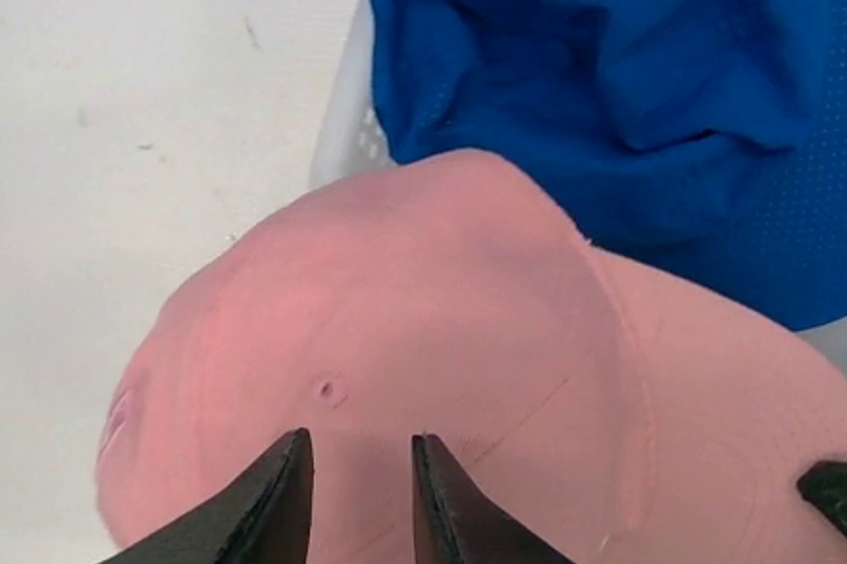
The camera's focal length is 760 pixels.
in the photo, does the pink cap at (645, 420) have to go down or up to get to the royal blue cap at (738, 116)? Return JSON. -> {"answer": "up"}
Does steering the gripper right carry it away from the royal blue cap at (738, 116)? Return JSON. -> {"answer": false}
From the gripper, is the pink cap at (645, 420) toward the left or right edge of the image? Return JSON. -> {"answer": "right"}
